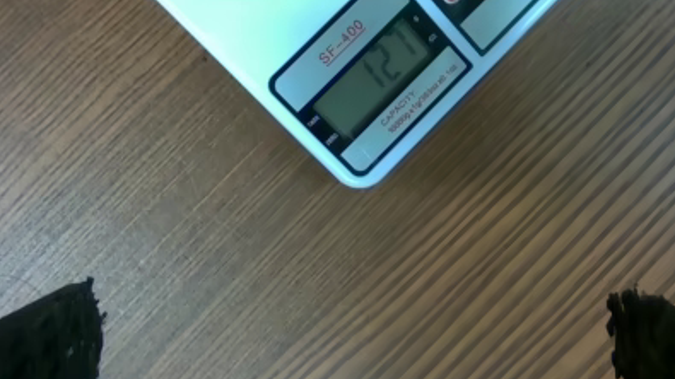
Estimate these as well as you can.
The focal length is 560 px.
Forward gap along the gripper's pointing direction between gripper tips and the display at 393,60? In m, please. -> About 0.145 metres.
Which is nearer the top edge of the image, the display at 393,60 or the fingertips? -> The display at 393,60.
